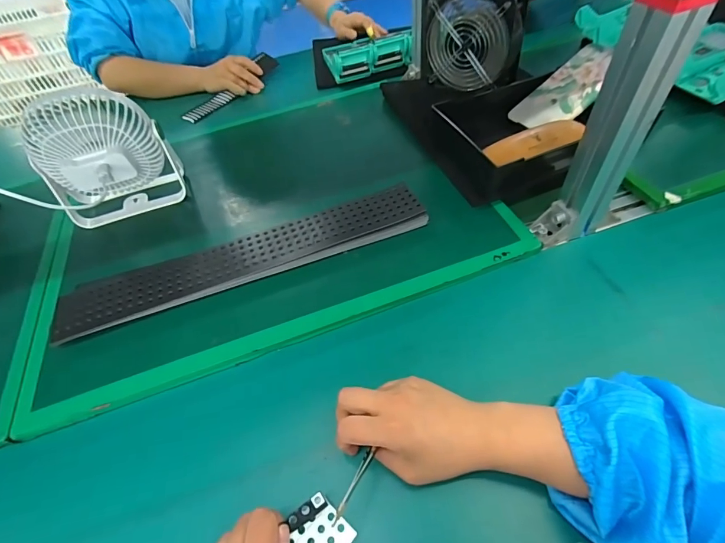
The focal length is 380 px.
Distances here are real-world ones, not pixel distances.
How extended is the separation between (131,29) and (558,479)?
1008 millimetres

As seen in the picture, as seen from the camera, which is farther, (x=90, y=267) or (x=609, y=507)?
(x=90, y=267)

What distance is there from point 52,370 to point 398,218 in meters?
0.425

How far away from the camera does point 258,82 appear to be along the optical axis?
77.8cm

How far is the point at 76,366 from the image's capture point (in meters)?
0.410

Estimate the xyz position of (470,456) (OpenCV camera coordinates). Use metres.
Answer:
(0.084, 0.143, 0.292)

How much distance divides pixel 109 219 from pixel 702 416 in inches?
27.56

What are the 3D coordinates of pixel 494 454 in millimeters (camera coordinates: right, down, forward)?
(102, 141, 292)

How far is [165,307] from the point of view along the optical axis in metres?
0.437

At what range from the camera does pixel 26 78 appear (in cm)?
121.6

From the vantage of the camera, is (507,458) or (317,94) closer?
(507,458)

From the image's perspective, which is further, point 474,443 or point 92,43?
point 92,43

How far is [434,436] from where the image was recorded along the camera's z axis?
0.294 meters

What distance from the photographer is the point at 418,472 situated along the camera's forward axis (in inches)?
11.71

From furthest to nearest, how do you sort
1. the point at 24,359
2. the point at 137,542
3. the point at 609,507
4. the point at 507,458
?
the point at 137,542 → the point at 24,359 → the point at 507,458 → the point at 609,507

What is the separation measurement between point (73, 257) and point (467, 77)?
0.649 metres

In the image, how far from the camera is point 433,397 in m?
0.321

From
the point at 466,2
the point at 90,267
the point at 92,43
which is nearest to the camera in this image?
the point at 90,267

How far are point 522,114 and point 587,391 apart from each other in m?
0.401

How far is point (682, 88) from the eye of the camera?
584 millimetres

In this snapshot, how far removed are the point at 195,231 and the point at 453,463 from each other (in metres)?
0.504

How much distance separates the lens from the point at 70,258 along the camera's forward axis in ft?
1.698

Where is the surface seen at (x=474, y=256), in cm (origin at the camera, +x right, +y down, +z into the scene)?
(13.6, -1.8, 45.7)
